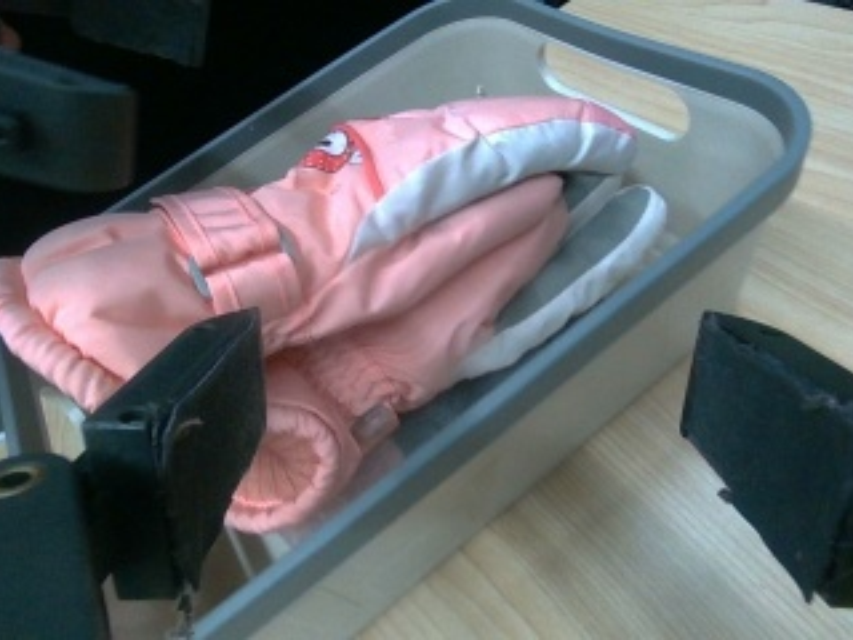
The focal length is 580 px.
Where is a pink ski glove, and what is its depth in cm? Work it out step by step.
Position in the image: (329, 246)
Endpoints: (12, 350), (626, 126)
Span in the image = sqrt((626 - 12)^2 + (350 - 126)^2) = 654 px
Physical span: about 18.1 cm
Distance from the camera = focal length * physical span / span in the image = 580 * 18.1 / 654 = 16.1 cm
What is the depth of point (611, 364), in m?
0.183
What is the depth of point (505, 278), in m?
0.176
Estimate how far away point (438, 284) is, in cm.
16.9
